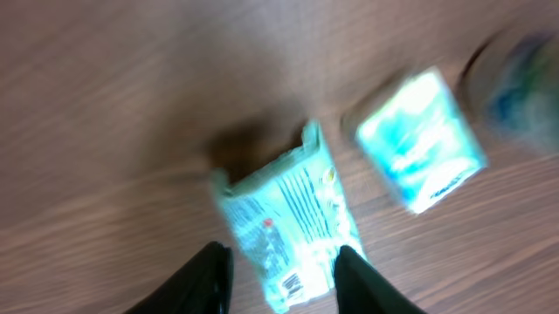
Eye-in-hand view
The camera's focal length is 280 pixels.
[request] The gripper should point straight at the barcode. How far must it move in each in-plane direction, in m?
[reply] Go 0.008 m to the right and 0.084 m down.
[request] From where this photo was taken, how far away is the barcode, in m?
[reply] I'd say 0.187 m.
